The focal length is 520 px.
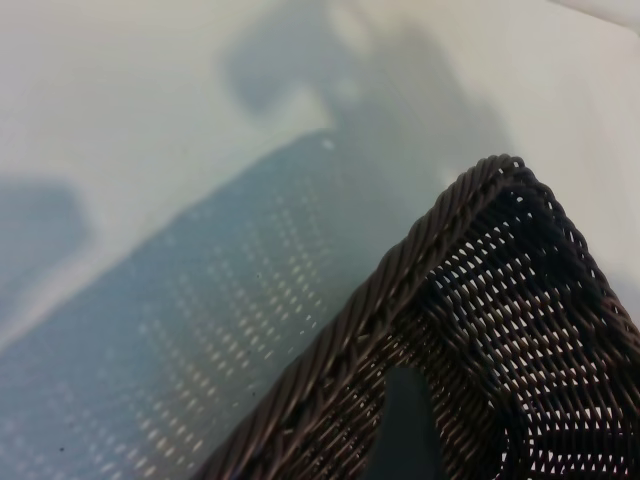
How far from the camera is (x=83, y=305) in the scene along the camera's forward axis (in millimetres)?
182

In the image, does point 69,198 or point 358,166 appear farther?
point 358,166

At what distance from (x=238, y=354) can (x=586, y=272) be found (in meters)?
0.153

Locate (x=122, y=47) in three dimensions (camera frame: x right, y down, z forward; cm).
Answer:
(-8.0, -7.0, 20.3)

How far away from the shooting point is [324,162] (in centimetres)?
24.6

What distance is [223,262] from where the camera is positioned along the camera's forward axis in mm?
211

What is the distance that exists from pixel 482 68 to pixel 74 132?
0.247 m

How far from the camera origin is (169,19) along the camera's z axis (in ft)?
0.706

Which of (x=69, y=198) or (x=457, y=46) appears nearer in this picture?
(x=69, y=198)

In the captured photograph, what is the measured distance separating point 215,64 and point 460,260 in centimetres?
14.5

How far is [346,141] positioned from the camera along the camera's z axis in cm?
25.6

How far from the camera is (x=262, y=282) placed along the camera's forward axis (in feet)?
0.721

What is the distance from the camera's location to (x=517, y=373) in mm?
259

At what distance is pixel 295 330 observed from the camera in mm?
226

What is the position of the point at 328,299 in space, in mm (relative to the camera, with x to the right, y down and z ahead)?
(1, 33, 237)

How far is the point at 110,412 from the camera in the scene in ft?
0.599

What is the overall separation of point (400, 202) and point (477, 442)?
0.412 ft

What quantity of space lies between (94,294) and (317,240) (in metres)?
0.096

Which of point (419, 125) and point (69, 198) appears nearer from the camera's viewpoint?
point (69, 198)

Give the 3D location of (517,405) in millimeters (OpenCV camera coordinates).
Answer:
(96, 90, 263)

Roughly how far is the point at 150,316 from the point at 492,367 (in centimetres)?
16.8
